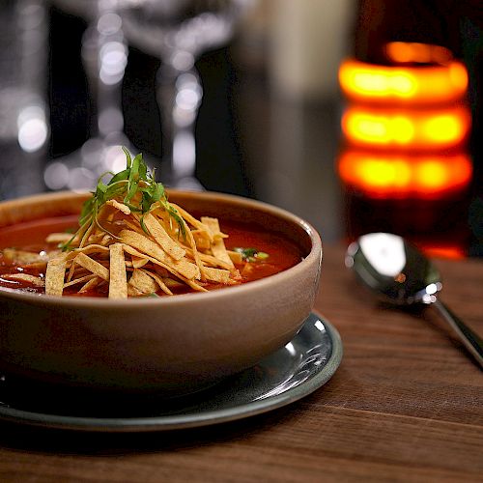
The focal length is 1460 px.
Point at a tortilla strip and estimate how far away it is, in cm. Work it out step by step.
Position in the image: (158, 254)
Edges: (120, 233), (199, 276)
Size in pixels = √((199 - 120)² + (276 - 233)²) = 90 px
Physical size ≈ 4.2 cm
Depth = focal length × physical size / size in pixels = 1460 × 4.2 / 90 = 68.1 cm
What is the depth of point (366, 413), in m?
0.67
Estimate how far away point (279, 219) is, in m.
0.74
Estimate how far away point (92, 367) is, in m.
0.64
